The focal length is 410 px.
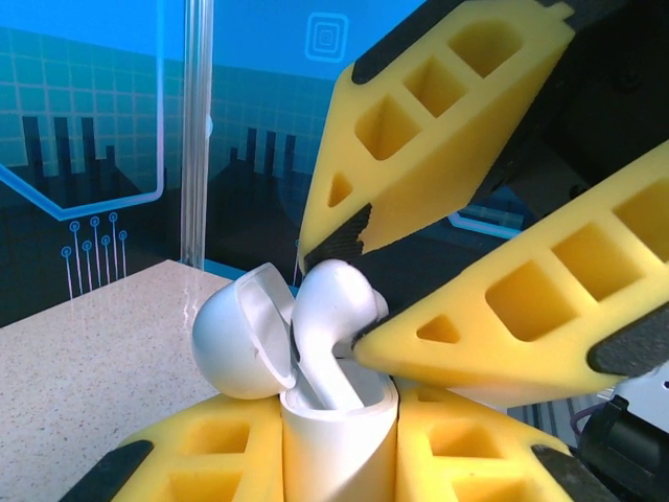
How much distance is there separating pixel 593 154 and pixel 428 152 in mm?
57

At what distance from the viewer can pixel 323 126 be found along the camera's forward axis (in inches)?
29.26

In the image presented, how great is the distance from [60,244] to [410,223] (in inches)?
27.80

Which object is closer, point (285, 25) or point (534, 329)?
point (534, 329)

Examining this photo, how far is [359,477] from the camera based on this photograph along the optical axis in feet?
0.214

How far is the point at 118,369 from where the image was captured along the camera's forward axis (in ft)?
1.765

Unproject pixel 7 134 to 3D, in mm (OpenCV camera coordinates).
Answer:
(-432, -153, 533)

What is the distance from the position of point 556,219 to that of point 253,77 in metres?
0.793

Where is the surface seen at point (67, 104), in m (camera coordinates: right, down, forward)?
(-0.394, -0.216, 0.594)

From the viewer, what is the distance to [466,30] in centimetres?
7.5

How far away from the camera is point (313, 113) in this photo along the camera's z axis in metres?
0.743

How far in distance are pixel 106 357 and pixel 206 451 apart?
57.8cm

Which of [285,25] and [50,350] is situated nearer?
[50,350]

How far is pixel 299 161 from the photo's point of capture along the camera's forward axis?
781 millimetres

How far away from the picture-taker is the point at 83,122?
2.043 ft

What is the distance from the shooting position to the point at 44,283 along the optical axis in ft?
2.068

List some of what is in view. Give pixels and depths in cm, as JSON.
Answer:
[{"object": "white charging case", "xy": [337, 445], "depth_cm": 6.4}]

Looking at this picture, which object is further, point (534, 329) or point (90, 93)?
point (90, 93)
